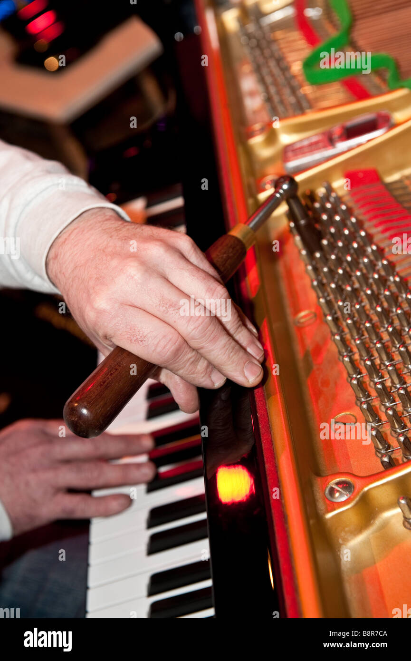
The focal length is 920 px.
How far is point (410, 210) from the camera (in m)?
1.091
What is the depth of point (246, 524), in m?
0.846
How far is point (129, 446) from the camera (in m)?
1.179
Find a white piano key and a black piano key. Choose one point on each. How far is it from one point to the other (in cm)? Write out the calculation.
White piano key: at (144, 603), depth ≈ 103.2 cm
Black piano key: at (179, 577), depth ≈ 102.4 cm
Gap in the image plane ≈ 5.1 cm
Depth gap = 103.2 - 102.4 = 0.8 cm
Straight-line distance = √(gap in the image plane² + depth gap²) = √(5.1² + 0.8²) = 5.2 cm
